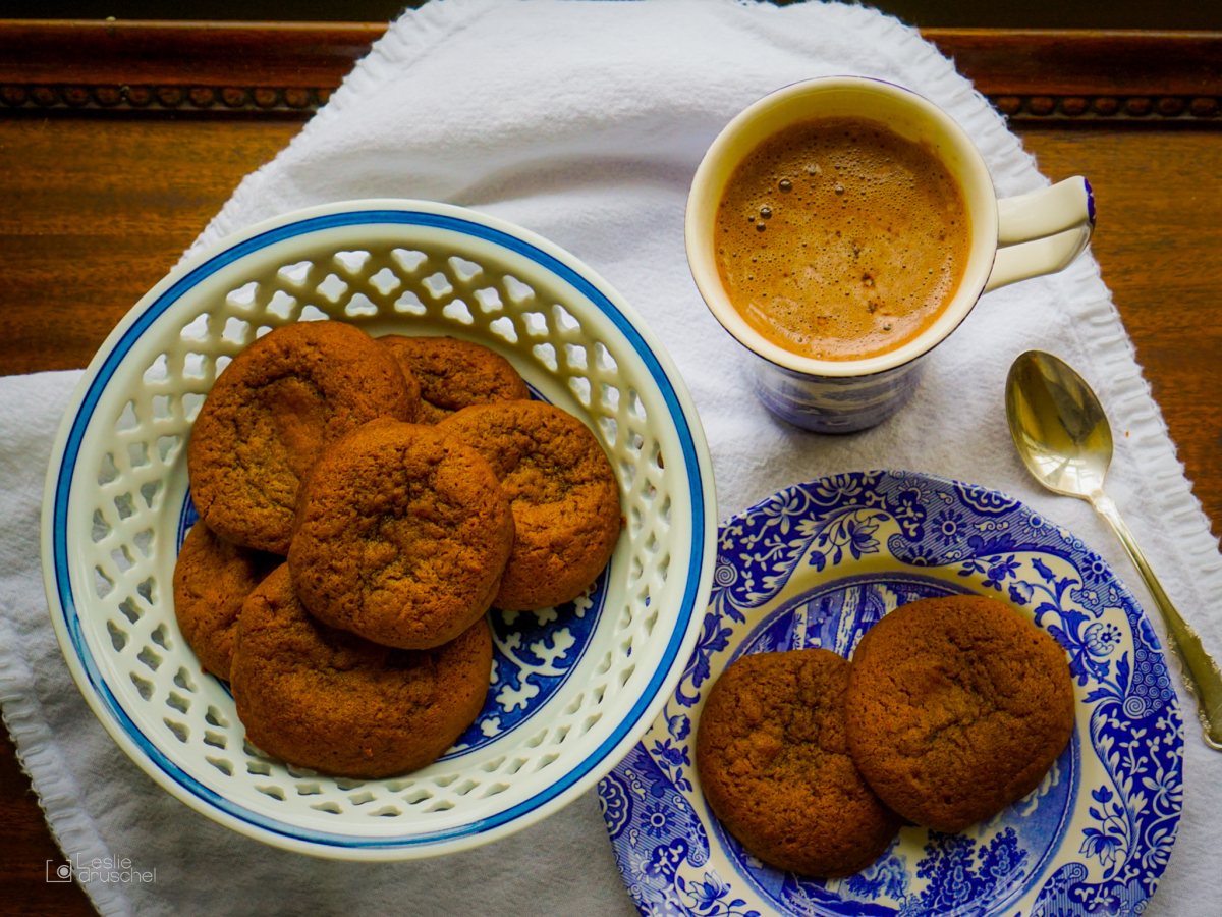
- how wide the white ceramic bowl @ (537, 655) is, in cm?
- I'd estimate 19.7 cm.
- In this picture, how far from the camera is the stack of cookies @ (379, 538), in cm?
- Somewhere near 41.4 cm.
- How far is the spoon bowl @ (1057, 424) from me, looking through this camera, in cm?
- About 49.0 cm.
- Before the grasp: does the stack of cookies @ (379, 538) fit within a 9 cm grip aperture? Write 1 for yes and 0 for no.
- 0
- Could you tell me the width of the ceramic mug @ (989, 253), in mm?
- 95 mm wide.
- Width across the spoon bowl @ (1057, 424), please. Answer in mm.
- 32 mm, roughly.
